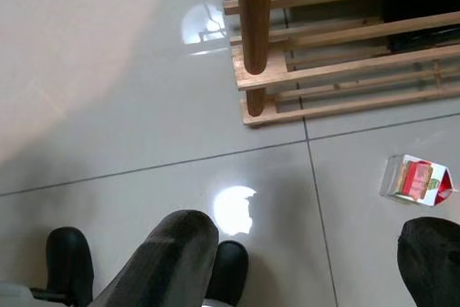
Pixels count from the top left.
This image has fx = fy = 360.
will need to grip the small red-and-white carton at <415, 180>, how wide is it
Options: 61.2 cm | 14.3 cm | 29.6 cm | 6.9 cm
6.9 cm

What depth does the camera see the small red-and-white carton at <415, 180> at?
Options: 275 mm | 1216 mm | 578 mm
578 mm

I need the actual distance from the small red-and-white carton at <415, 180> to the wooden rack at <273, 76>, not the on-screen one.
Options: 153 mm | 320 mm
320 mm

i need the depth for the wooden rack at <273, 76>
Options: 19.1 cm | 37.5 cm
37.5 cm

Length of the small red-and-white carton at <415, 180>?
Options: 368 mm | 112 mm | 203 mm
112 mm

